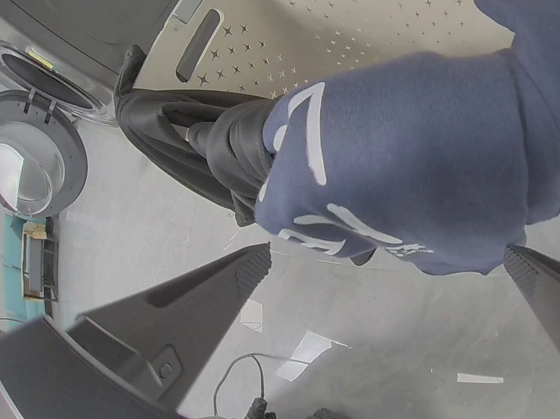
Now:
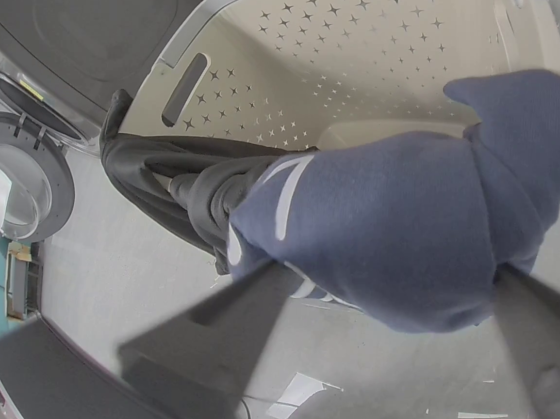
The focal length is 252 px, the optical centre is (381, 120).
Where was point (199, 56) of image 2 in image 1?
[212, 12]
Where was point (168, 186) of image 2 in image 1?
[185, 135]
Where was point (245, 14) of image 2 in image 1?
out of view
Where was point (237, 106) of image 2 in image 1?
[251, 62]
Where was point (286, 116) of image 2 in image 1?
[299, 73]
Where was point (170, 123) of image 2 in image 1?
[184, 79]
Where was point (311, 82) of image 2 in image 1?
[324, 39]
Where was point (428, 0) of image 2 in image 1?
out of view
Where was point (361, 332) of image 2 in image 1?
[373, 287]
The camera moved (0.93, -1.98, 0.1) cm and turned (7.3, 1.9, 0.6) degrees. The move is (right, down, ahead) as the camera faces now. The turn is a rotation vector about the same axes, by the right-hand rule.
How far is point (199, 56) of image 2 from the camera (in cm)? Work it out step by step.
Same point in image 1: (212, 12)
Lens distortion: too large to triangulate
Depth by eye ≈ 29.5 cm
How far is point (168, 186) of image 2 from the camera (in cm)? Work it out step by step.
Same point in image 1: (185, 135)
Lens distortion: too large to triangulate
Depth by eye ≈ 17.0 cm
